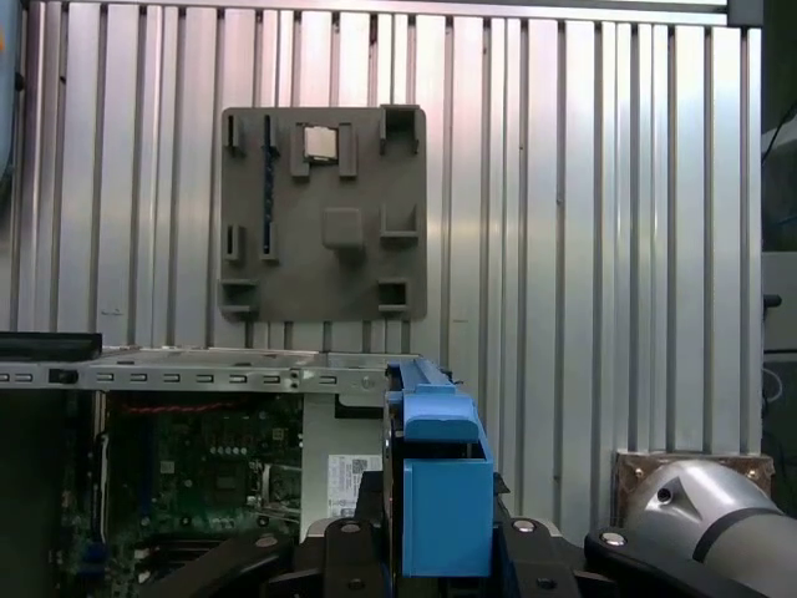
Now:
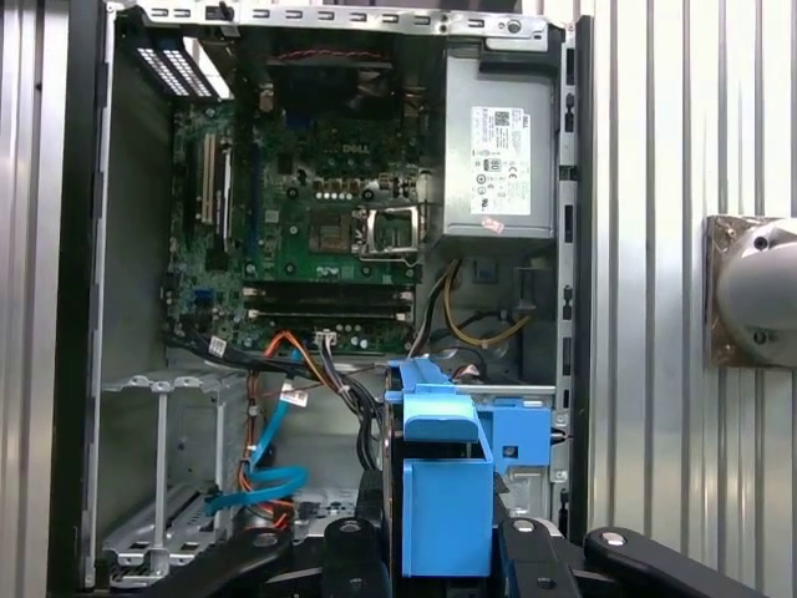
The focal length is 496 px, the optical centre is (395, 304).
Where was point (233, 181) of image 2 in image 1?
[110, 475]
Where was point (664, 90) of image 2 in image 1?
[573, 320]
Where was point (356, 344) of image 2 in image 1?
hidden
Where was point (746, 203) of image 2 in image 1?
[656, 436]
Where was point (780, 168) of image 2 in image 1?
[690, 399]
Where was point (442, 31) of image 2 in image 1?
[293, 389]
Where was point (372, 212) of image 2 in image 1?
[267, 466]
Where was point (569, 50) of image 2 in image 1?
hidden
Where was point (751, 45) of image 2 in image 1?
[662, 272]
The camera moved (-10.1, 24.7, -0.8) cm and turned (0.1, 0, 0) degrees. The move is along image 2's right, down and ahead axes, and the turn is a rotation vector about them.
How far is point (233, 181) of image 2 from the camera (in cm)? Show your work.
Match in image 1: (110, 475)
Lens distortion: small
With the camera's turn undone = (110, 475) rotated by (-0.1, 0, 0) degrees = (110, 476)
Disparity in y = 476 - 181 = 295 px
Pixels from centre = 476 - 304 = 172 px
Depth = (focal length · move down - pixels from centre · move ahead) / disparity = (496 · 24.7 - 172 · (-0.8)) / 295 = (12251.2 - (-137.6)) / 295 = 12388.8 / 295 = 42.0 cm
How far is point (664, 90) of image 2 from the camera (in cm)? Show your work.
Match in image 1: (573, 320)
Lens distortion: small
With the camera's turn undone = (573, 320) rotated by (-0.1, 0, 0) degrees = (573, 321)
Disparity in y = 321 - 90 = 231 px
Pixels from centre = 321 - 304 = 17 px
Depth = (focal length · move down - pixels from centre · move ahead) / disparity = (496 · 24.7 - 17 · (-0.8)) / 231 = (12251.2 - (-13.6)) / 231 = 12264.8 / 231 = 53.1 cm
